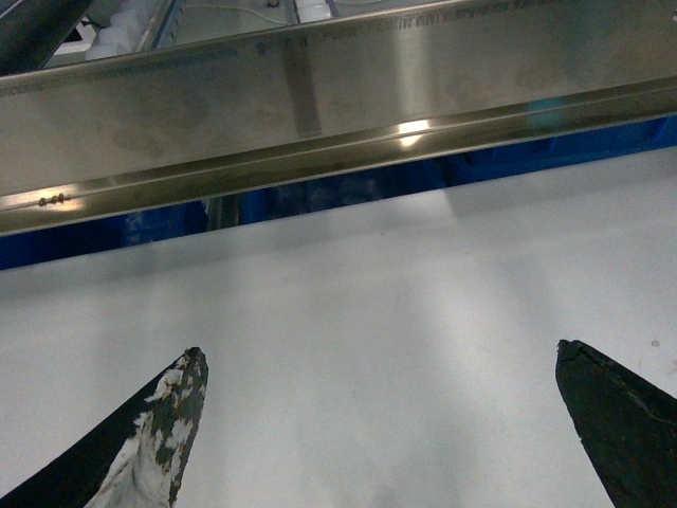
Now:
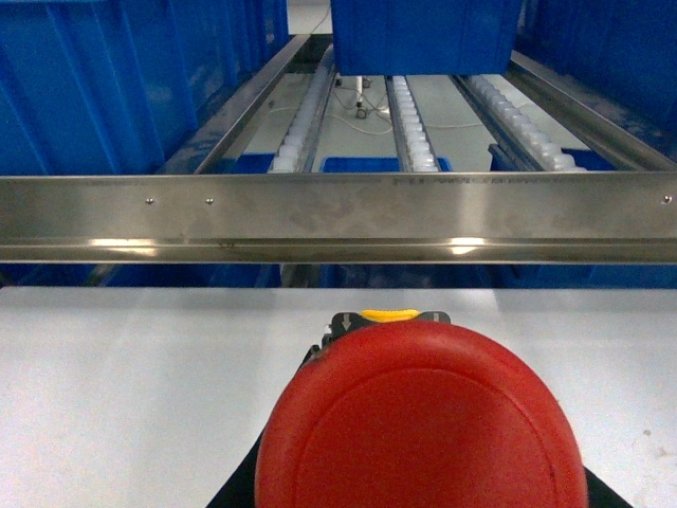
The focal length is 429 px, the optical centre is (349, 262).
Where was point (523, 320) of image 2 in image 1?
[487, 223]
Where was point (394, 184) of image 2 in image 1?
[260, 54]
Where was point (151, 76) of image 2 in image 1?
out of view
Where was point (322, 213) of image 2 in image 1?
[161, 124]
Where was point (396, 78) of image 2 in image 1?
out of view
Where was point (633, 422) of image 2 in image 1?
[639, 333]
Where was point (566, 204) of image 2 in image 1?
[534, 45]
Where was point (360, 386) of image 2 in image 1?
moved
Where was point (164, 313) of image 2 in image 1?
[4, 309]
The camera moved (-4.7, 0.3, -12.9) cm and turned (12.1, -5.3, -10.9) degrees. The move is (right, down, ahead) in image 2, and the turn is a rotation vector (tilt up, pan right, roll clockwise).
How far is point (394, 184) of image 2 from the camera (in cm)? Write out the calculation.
Same point in image 1: (260, 54)
Lens distortion: small
Corrected for the turn = (260, 54) rotated by (-12.1, 5.3, 10.9) degrees = (335, 150)
Parallax in x = 335 - 394 = -59 px
Pixels from centre = 335 - 349 = -14 px
Depth = (focal length × move right - pixels from centre × move ahead) / parallax = (429 × (-4.7) - (-14) × (-12.9)) / (-59) = (-2016.3 - 180.6) / (-59) = -2196.9 / (-59) = 37.2 cm
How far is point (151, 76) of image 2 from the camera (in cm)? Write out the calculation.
Same point in image 1: out of view, so can't triangulate
Estimated depth ≈ 39.2 cm
